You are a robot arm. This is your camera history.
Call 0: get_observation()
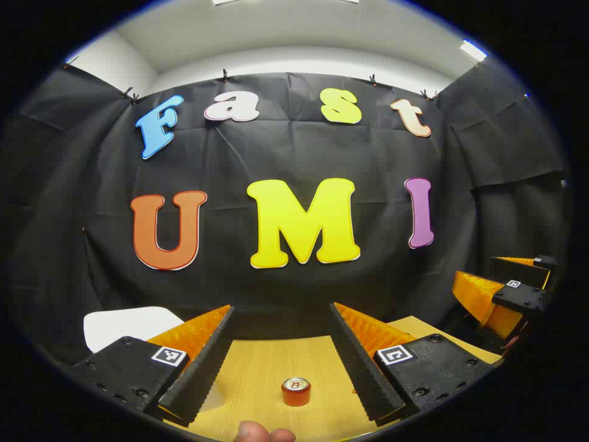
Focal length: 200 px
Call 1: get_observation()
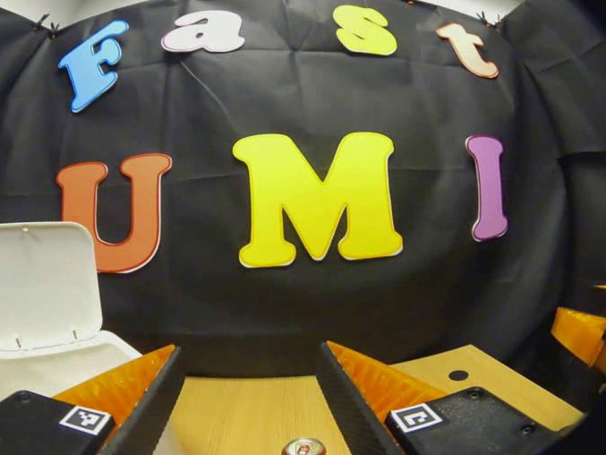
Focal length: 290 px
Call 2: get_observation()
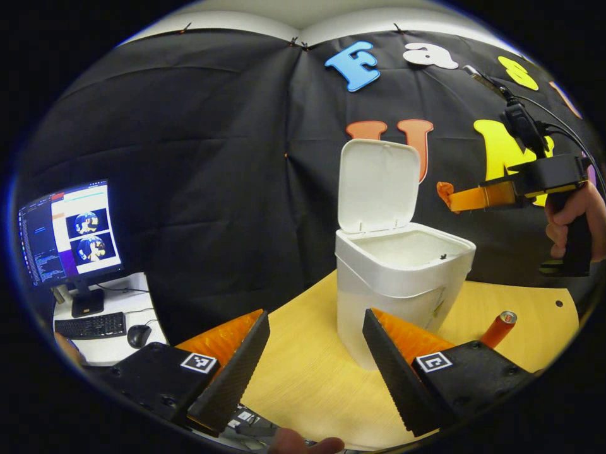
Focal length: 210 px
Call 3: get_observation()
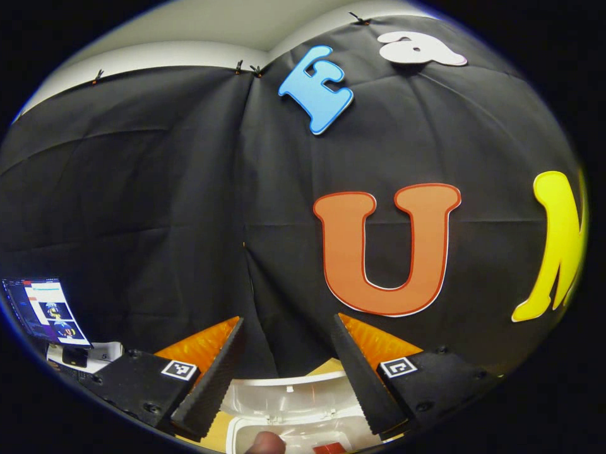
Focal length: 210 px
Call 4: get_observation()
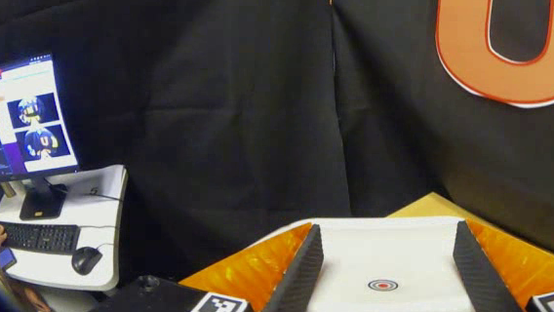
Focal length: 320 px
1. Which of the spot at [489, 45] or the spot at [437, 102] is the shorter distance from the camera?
the spot at [489, 45]
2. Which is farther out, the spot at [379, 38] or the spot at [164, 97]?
the spot at [164, 97]
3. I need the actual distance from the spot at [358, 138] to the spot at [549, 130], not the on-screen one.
46.6 centimeters
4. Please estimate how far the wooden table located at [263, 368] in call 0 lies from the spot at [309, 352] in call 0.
17.0 centimeters
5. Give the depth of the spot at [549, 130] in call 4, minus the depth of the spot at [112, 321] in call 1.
-21.7 centimeters
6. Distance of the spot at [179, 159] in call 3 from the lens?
50.3 centimeters
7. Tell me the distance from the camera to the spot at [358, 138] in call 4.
74.7 centimeters
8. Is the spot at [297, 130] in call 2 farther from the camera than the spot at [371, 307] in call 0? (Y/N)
Y
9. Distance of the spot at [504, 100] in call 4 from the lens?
37.2 centimeters
